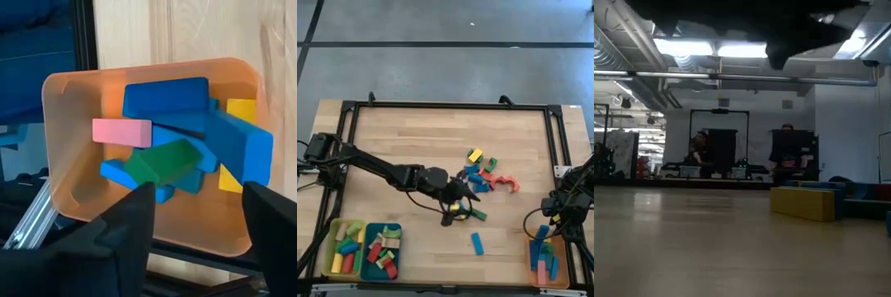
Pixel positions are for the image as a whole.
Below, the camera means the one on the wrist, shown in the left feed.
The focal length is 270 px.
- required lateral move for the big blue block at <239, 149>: right
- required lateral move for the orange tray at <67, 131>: left
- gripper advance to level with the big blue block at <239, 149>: 3.5 cm
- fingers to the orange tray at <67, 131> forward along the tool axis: 14.4 cm
